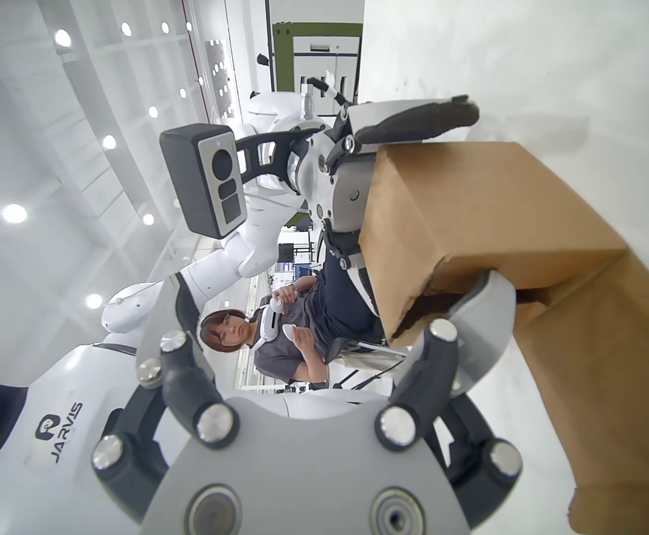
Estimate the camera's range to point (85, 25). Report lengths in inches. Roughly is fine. 134 in.
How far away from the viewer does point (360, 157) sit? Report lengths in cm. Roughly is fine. Roughly 14 cm from the viewpoint.
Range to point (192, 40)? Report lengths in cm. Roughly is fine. 584 cm, roughly.
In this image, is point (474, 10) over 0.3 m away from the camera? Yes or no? no
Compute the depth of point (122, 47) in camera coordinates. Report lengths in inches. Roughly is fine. Estimated at 163 in.
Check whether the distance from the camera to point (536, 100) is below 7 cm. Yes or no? no
